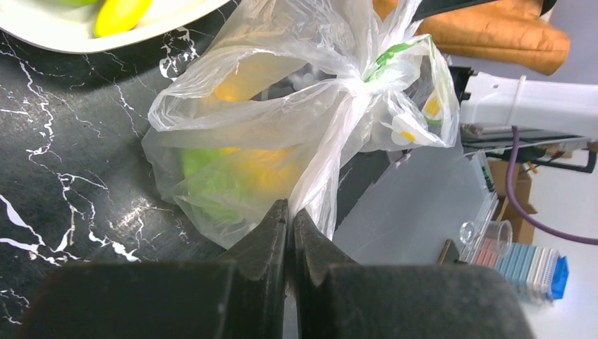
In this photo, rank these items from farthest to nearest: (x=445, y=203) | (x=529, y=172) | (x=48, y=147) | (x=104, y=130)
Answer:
(x=529, y=172) → (x=445, y=203) → (x=104, y=130) → (x=48, y=147)

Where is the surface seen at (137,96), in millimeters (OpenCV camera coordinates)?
(-161, -78, 311)

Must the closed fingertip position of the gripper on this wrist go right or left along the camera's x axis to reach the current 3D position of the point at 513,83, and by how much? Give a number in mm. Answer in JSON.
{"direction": "right", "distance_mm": 308}

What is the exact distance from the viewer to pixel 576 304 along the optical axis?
6.256 feet

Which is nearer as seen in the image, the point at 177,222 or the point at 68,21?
the point at 68,21

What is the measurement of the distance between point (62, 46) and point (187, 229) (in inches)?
8.22

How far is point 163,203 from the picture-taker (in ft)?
1.08

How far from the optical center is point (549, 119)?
0.40m

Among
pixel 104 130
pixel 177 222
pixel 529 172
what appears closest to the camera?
pixel 104 130

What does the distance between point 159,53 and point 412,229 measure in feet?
1.86

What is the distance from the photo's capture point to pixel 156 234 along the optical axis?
0.33m

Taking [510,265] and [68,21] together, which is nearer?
[68,21]

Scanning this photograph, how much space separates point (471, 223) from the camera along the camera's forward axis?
0.82 meters

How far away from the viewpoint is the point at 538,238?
2.28 metres

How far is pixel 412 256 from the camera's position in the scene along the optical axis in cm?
64.8

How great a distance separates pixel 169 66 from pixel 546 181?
3.15 meters

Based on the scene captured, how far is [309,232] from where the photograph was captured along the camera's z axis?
0.336ft

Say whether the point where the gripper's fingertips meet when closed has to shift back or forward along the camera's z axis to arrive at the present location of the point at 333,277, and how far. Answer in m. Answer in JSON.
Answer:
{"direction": "back", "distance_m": 0.115}

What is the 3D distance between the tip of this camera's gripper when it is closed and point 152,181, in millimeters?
226

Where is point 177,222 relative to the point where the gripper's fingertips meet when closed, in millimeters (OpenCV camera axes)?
(-127, 38, 190)

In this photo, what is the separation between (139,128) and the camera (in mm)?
313

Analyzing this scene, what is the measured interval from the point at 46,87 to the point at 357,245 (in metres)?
0.47

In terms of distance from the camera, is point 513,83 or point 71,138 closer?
point 71,138

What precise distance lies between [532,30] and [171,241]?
21.57 inches

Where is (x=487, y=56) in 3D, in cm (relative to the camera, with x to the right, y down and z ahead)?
(28.8, -17.2, 44.7)

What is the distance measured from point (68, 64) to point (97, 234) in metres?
0.16

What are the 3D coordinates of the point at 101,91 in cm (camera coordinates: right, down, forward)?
(-18.6, -7.8, 29.2)
